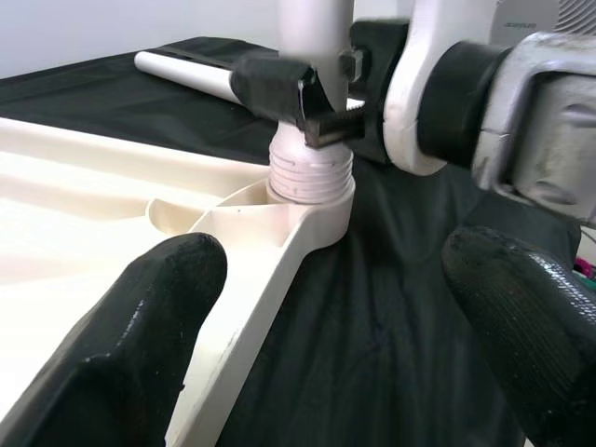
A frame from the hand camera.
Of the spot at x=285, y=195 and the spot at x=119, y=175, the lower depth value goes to the spot at x=285, y=195.
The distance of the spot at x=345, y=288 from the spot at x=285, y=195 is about sixty millimetres.
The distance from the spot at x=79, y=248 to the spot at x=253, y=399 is one hundred thirty-two millimetres.
